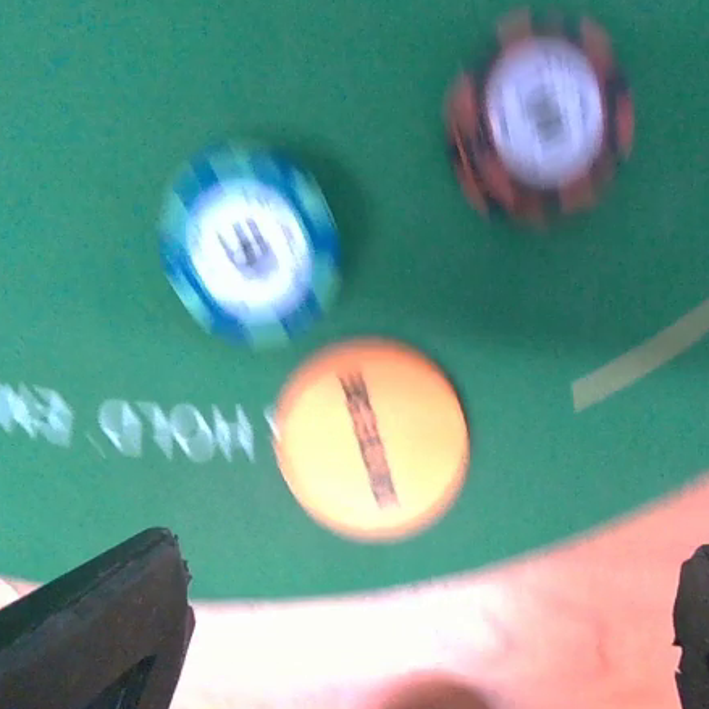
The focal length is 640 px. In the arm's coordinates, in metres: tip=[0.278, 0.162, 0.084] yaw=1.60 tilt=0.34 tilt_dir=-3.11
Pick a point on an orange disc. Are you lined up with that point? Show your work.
Orange disc: pixel (372, 441)
Spot straight below the gripper: (441, 456)
Error right in the image: about -0.018 m
Error up in the image: about 0.005 m
Image right, in the arm's axes = (cos(yaw), sin(yaw)) = (cos(1.60), sin(1.60)) = (-0.029, 1.000)
Image up, in the arm's axes = (-sin(yaw), cos(yaw)) = (-1.000, -0.029)
Move = error right * image right + error up * image up = -0.018 * (-0.029, 1.000) + 0.005 * (-1.000, -0.029) = (-0.004, -0.018) m
Goal = tip + move = (0.278, 0.162) + (-0.004, -0.018) = (0.274, 0.144) m
Distance to move = sqrt((-0.004)^2 + (-0.018)^2) = 0.018 m
Lined up (within 0.02 m)? 0.018 < 0.02, so yes
